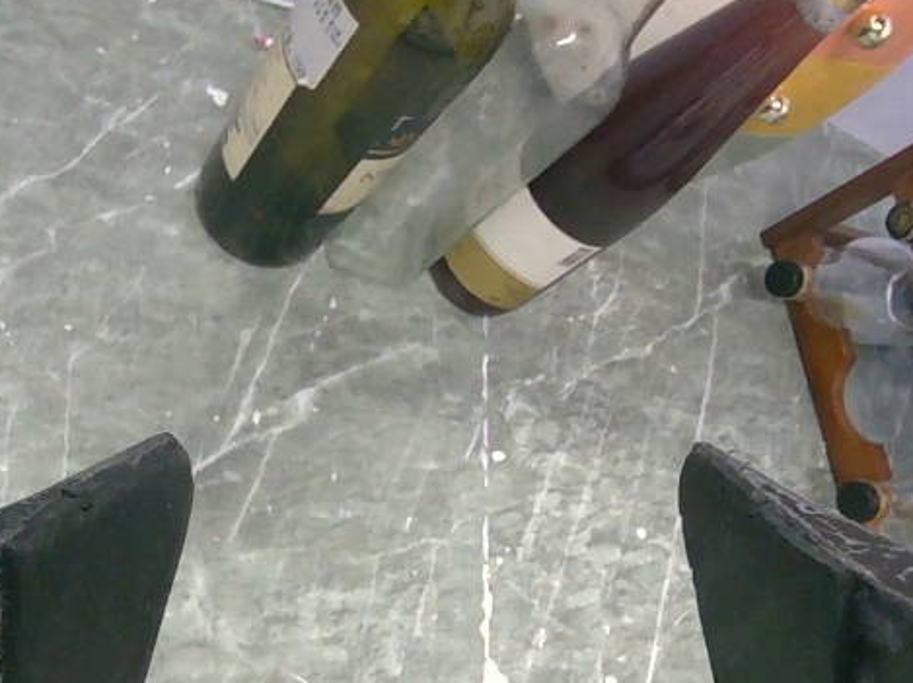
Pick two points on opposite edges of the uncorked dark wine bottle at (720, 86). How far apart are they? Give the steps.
Real span ≈ 4.7 cm
Endpoints: (676, 37), (748, 116)
Span in pixels = √((748 - 676)² + (116 - 37)²) = 107 px
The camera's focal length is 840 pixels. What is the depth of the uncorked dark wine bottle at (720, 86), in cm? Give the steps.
Distance = focal length · real span / span in pixels = 840 · 4.7 / 107 = 36.9 cm
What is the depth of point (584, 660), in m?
0.471
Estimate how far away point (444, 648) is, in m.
0.427
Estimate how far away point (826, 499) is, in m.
0.644
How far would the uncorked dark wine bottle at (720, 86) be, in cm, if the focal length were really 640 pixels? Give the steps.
Distance = focal length · real span / span in pixels = 640 · 4.7 / 107 = 28.1 cm
